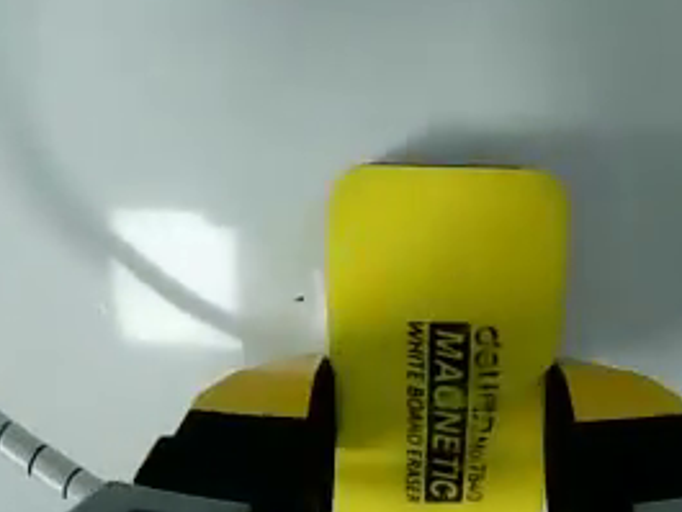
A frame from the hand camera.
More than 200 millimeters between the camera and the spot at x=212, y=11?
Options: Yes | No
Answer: No
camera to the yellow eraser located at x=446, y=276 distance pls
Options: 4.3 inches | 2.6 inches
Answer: 4.3 inches
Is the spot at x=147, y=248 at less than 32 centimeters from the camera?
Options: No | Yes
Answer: Yes
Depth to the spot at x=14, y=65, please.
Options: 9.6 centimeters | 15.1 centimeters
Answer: 15.1 centimeters
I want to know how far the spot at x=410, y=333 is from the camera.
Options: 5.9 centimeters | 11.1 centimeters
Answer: 11.1 centimeters
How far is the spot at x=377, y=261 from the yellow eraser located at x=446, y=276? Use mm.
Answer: 14 millimeters.
